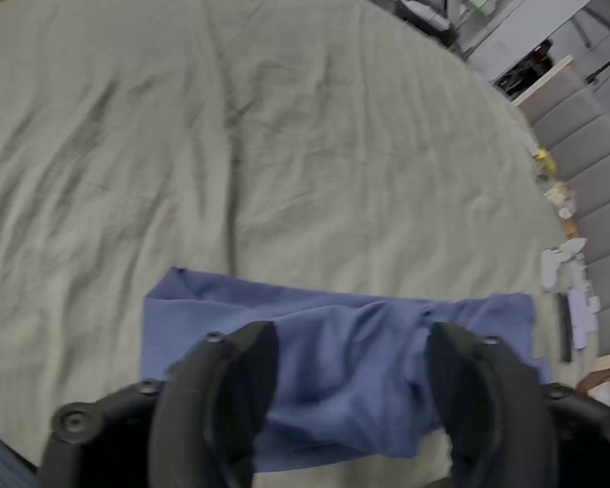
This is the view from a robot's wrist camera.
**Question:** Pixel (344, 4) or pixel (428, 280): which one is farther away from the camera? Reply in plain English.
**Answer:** My answer is pixel (344, 4).

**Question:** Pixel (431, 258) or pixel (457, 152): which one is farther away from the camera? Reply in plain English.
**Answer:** My answer is pixel (457, 152).

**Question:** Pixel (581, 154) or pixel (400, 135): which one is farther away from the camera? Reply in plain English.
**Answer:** My answer is pixel (581, 154).

